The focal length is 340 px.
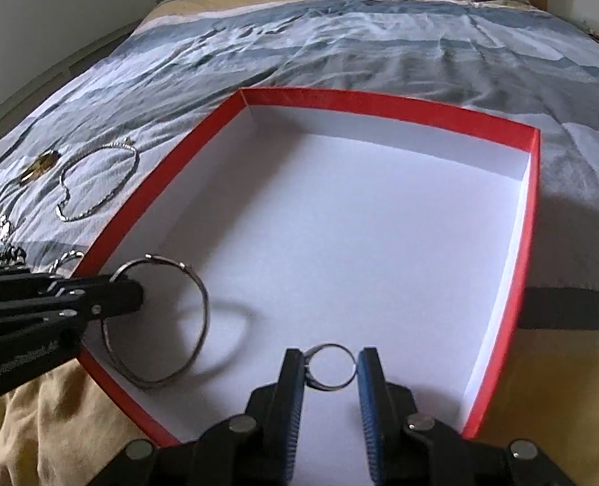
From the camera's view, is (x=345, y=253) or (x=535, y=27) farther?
(x=535, y=27)

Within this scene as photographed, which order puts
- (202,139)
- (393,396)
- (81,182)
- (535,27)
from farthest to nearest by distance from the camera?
(535,27) > (81,182) > (202,139) > (393,396)

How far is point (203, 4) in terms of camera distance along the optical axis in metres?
1.144

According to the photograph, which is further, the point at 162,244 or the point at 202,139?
the point at 202,139

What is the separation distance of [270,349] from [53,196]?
0.309 m

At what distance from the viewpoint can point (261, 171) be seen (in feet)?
0.732

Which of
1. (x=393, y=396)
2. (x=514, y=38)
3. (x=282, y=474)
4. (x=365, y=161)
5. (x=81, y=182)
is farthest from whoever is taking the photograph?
(x=514, y=38)

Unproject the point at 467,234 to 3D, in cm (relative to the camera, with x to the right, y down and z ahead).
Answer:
(8.3, -0.5, 15.6)

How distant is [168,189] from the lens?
21.3 centimetres

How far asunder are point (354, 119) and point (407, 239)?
90 millimetres

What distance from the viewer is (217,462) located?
0.060 m

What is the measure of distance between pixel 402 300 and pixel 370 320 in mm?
17

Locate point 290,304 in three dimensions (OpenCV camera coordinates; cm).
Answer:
(-0.4, 2.8, 15.5)

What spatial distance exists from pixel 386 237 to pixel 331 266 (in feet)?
0.103

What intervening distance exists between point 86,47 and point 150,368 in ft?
6.748

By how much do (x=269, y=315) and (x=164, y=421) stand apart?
0.070 metres

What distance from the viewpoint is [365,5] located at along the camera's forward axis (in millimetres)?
776

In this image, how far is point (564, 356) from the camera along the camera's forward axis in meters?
0.104

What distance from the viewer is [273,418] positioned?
0.079 meters

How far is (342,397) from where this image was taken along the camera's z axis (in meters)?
0.123

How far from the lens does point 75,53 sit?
4.422 feet

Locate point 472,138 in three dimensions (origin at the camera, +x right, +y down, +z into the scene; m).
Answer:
(0.097, -0.062, 0.170)

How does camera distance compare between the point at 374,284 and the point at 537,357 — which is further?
the point at 374,284
